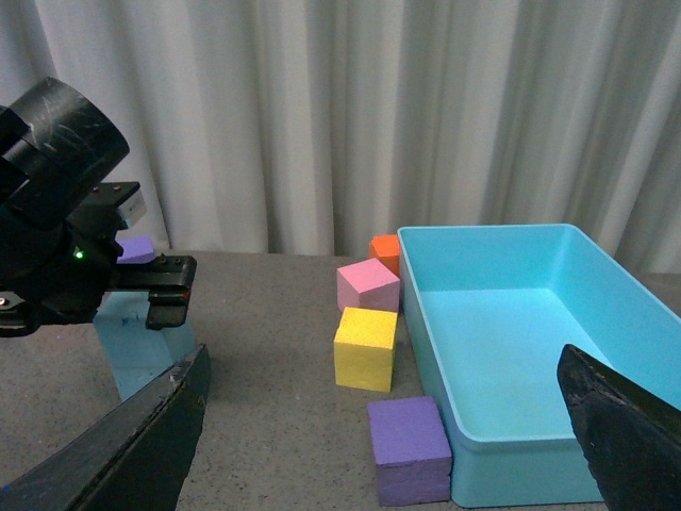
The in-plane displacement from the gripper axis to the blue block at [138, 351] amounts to 19.2 cm left and 19.3 cm down.
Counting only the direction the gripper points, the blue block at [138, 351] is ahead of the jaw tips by 21.3 cm.
